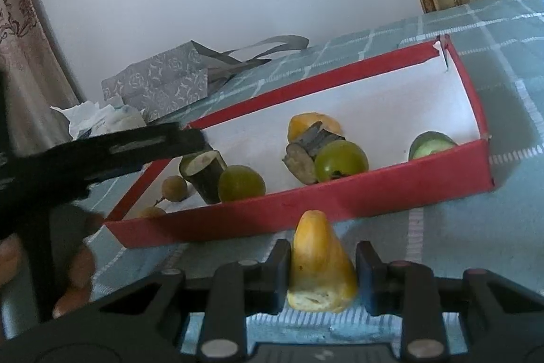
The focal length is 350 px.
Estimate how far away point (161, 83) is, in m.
0.649
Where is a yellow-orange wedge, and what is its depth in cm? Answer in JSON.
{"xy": [319, 264], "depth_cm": 12.2}
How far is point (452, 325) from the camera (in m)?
0.118
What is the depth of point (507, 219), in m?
0.159
